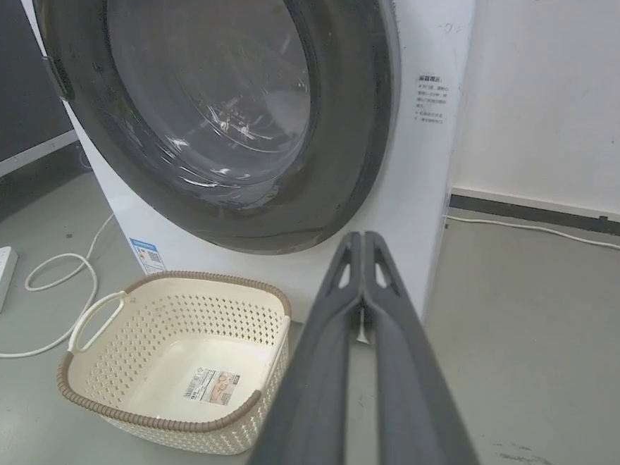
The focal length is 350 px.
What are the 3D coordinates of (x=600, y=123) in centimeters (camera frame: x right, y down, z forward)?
(65.6, -24.7, 68.4)

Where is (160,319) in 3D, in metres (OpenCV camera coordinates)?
(-0.275, 0.161, 0.677)

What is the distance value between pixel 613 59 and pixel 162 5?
2.732ft

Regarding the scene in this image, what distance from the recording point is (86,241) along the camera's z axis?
3.343ft

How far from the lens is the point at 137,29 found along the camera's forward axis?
0.472m

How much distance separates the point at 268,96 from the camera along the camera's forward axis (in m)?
0.460

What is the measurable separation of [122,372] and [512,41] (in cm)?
99.7

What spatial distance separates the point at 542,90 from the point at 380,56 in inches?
25.65

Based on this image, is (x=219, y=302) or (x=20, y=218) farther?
(x=20, y=218)

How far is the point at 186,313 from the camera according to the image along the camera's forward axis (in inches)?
26.94

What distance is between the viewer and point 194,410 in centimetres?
59.5

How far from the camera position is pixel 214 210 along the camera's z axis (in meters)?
0.509

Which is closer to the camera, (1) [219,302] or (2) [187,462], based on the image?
(2) [187,462]

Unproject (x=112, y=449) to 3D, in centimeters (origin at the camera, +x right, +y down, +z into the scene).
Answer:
(-30.6, 33.8, 56.7)

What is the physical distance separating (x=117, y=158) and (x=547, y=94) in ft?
2.834

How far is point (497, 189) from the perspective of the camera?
2.893 feet

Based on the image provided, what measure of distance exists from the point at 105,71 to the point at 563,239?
1034 millimetres

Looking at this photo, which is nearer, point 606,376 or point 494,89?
point 606,376

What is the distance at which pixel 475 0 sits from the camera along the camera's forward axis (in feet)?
0.876

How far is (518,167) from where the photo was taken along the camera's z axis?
82.2cm

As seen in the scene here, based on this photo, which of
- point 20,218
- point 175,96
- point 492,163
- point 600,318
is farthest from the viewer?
point 20,218

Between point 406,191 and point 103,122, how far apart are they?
44.4 cm

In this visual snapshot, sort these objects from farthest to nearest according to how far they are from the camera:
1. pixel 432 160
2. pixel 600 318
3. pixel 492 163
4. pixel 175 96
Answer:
pixel 492 163 > pixel 600 318 > pixel 175 96 > pixel 432 160
